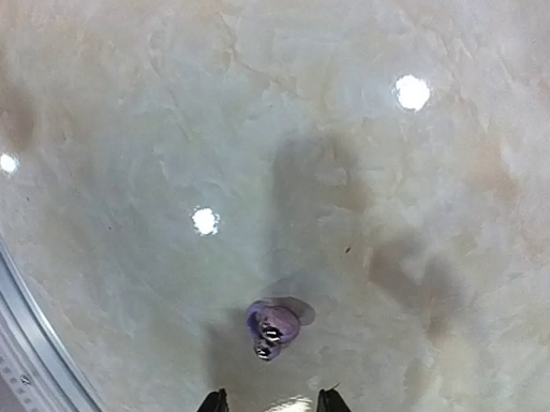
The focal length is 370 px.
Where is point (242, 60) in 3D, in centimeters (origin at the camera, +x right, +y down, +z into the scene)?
(-1.4, -6.2, 14.9)

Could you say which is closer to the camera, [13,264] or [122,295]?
[122,295]

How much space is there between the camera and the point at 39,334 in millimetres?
220

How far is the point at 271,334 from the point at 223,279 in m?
0.034

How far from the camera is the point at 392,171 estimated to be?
0.142 metres

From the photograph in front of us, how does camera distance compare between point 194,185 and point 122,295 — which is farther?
point 122,295

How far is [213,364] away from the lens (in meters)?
0.181

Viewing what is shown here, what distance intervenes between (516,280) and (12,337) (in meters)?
0.342

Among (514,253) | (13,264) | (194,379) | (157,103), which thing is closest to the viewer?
(514,253)

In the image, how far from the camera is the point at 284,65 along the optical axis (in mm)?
145

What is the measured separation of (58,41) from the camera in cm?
17.1

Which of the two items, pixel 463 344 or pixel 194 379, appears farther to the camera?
pixel 194 379

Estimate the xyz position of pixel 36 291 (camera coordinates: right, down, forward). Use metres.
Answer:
(-0.163, 0.057, 0.210)

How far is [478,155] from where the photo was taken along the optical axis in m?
0.132

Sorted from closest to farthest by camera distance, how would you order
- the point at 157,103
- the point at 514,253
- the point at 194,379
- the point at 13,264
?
the point at 514,253, the point at 157,103, the point at 194,379, the point at 13,264

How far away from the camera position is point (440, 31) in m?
0.126

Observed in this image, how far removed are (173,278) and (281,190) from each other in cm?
7.2

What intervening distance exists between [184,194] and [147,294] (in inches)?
2.40

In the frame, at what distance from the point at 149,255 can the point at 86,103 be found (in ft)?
0.291

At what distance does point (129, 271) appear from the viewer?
0.603ft

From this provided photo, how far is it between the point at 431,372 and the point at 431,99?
4.90 inches

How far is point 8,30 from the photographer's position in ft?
0.592

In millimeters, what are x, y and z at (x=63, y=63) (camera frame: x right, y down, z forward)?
(-118, -81, 172)
